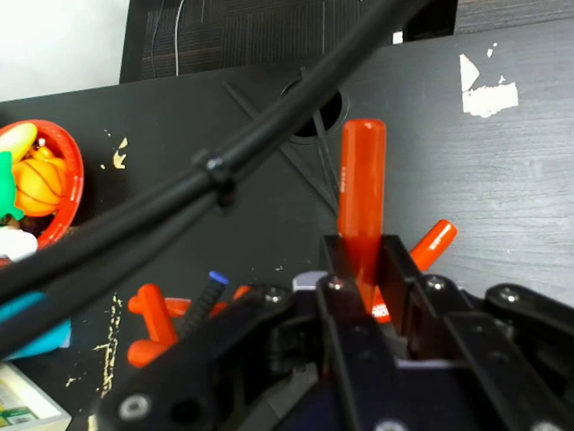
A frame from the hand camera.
What is the Euclidean distance between the orange tool handle at x=363, y=173 and the spot at pixel x=358, y=230, in m? No need to be exact.

0.02 metres

Work out whether the spot at pixel x=110, y=143 or the orange tool handle at x=363, y=173 is the more distant one.

the spot at pixel x=110, y=143

Say the depth of the spot at pixel x=167, y=407. Give it in m. No need to be exact.

0.08 metres

Depth to the spot at pixel x=358, y=230, please. Give it in m. No need to be exact.

0.16 metres

Range to the spot at pixel x=510, y=276, in m? No need to be exact.

0.40 metres

Camera-to-spot at pixel x=57, y=67 range, in m? No need to be exact.

1.16 metres

Which is at a greater distance from the camera, the spot at pixel x=35, y=20 or the spot at pixel x=226, y=54?

the spot at pixel x=226, y=54

